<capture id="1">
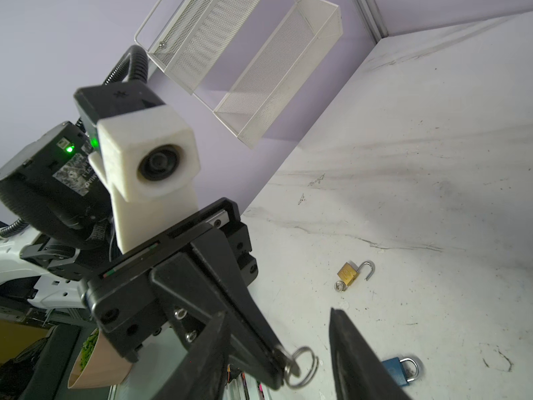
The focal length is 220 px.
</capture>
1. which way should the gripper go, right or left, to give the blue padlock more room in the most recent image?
left
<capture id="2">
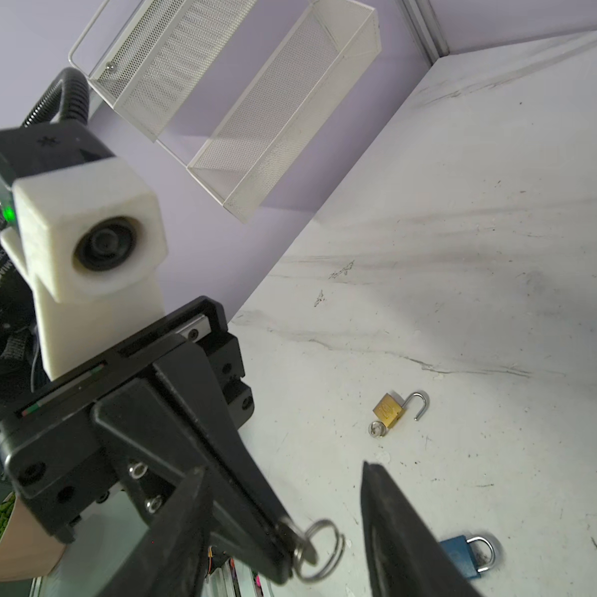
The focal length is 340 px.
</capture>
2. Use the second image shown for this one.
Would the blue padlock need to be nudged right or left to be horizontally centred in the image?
left
